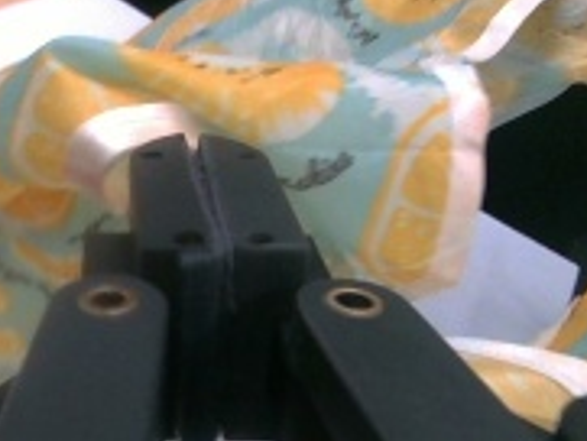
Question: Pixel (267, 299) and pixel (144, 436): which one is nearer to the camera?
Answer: pixel (144, 436)

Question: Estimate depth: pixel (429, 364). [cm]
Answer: 7.4cm

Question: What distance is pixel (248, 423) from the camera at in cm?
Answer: 9.3cm

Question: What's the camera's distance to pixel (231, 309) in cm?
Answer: 9.0cm

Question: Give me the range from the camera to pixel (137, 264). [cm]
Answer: 9.1cm

